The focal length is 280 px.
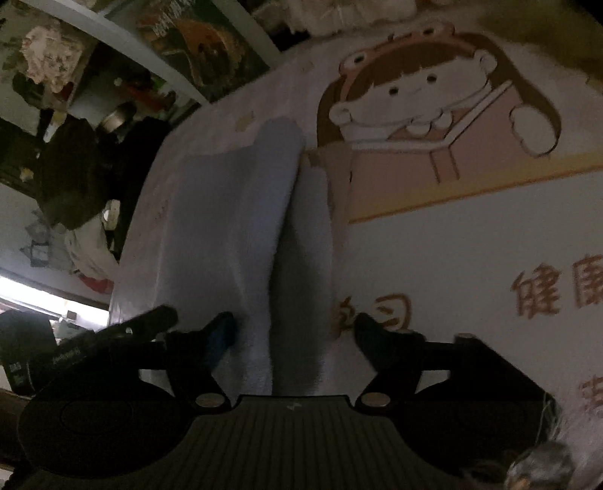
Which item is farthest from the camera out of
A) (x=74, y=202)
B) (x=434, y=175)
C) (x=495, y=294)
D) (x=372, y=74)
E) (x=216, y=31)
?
(x=74, y=202)

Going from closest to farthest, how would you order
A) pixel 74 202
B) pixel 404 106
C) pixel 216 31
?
pixel 404 106 < pixel 216 31 < pixel 74 202

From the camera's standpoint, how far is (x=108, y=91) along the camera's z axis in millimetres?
600

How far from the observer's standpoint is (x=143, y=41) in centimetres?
34.5

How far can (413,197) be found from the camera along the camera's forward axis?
0.166m

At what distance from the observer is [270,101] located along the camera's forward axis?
0.324 m

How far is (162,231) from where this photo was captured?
395mm

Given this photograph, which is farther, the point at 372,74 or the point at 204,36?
the point at 204,36

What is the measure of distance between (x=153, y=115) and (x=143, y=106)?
0.202 feet

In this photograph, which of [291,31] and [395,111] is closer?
[395,111]

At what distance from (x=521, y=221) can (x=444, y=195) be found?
0.170ft

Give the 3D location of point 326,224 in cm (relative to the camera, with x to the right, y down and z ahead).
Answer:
(2.4, -1.8, 19.1)

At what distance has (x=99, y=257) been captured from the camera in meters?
0.564

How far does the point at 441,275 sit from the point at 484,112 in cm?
12.3

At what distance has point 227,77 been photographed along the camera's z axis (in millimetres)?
392

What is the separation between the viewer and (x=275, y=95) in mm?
323

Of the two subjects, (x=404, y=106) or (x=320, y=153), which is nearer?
(x=404, y=106)

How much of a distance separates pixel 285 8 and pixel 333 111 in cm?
21.7

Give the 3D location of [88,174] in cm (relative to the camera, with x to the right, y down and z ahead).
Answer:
(-48.1, -18.0, 52.1)

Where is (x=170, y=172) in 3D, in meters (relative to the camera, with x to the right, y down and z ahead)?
(-0.221, -0.143, 0.467)

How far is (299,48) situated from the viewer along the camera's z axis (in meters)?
0.341

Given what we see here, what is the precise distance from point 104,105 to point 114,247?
0.443 meters

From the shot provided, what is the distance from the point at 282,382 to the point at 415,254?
118 mm
